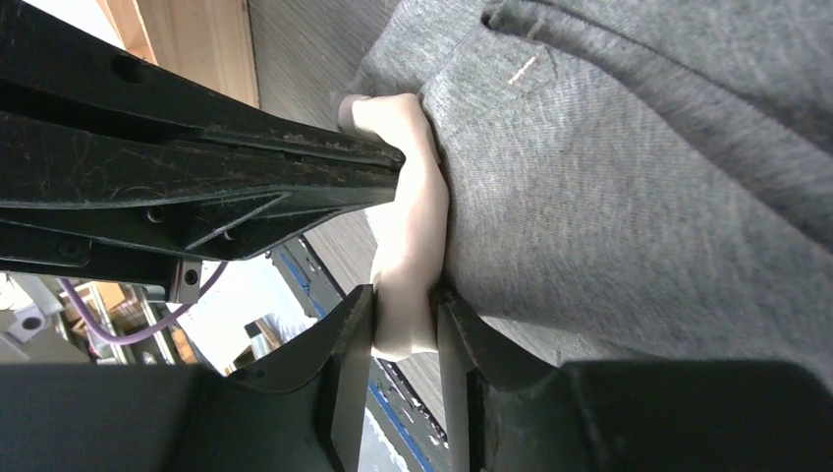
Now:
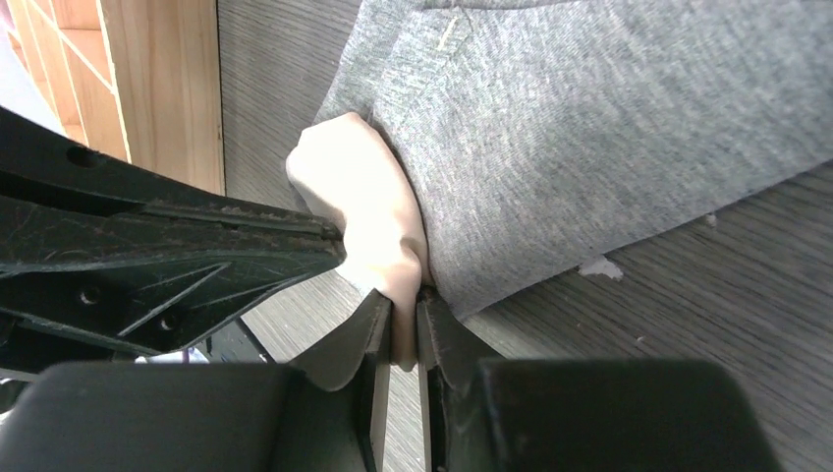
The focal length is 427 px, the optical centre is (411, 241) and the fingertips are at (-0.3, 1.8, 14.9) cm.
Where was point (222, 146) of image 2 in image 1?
[247, 17]
